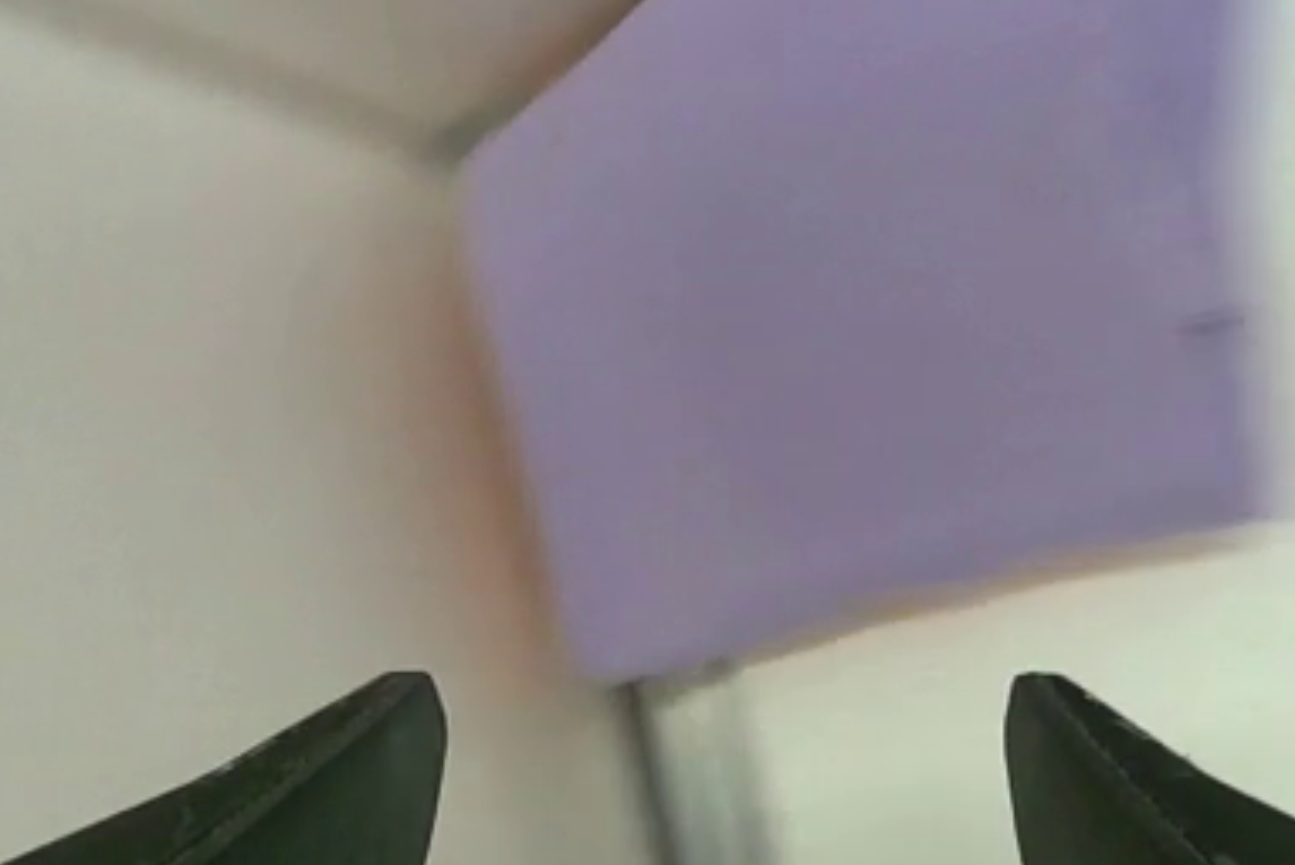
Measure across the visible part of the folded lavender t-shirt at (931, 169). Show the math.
True span ≈ 27.2 cm
Endpoints: (476, 292), (1235, 87)
Span in the image = √((1235 − 476)² + (292 − 87)²) = 786 px
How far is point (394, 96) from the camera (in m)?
0.501
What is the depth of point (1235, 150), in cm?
37.6
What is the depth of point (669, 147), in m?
0.435
